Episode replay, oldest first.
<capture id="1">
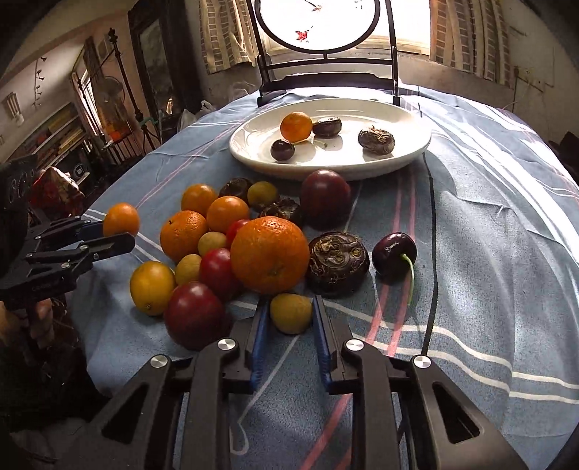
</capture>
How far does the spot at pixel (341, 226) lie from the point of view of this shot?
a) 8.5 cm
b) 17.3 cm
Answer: b)
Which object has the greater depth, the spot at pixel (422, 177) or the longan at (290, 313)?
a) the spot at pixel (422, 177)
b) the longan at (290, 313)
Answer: a)
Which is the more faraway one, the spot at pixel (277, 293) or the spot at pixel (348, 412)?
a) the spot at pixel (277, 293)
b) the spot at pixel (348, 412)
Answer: a)
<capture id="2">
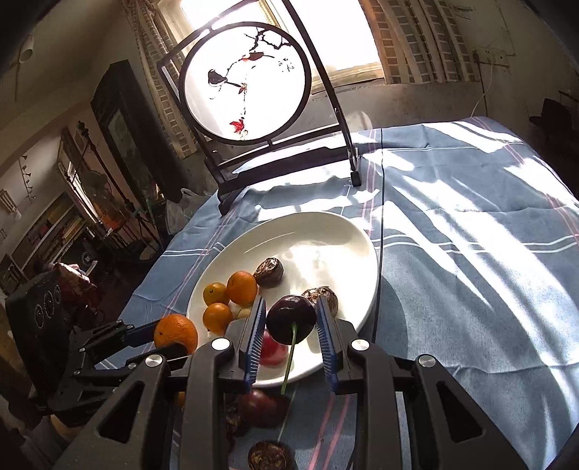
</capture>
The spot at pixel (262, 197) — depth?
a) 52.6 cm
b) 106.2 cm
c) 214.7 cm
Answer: a)
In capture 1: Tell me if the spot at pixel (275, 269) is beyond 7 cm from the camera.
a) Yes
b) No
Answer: a)
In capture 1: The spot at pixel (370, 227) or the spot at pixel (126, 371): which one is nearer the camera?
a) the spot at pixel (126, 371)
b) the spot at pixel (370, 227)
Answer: a)
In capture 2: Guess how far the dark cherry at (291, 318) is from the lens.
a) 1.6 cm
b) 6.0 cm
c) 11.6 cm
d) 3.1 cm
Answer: c)
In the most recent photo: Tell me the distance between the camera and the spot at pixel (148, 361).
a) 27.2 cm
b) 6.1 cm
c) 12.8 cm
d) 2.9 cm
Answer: b)
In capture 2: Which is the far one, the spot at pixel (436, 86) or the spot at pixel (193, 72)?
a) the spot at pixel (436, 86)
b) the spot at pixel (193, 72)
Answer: a)
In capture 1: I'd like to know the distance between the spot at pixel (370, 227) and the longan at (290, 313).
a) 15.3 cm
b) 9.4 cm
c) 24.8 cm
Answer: b)
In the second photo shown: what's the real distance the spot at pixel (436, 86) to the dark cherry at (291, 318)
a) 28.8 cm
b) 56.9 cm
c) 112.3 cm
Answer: c)
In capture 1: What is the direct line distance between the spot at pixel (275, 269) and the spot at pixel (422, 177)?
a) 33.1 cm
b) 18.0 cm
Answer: b)
